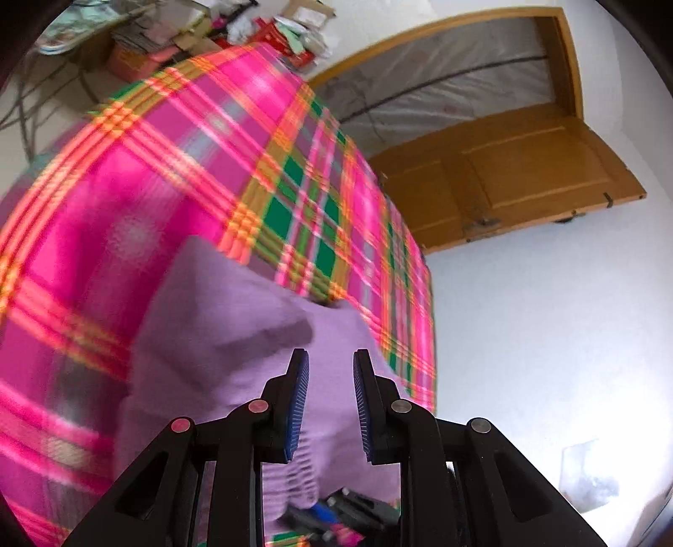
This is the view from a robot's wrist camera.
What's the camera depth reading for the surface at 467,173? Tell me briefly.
Close to 1207 millimeters.

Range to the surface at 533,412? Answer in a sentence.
It's about 779 millimeters away.

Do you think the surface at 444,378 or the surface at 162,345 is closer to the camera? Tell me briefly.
Looks like the surface at 162,345.

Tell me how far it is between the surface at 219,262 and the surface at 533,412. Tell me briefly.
roughly 1247 millimeters

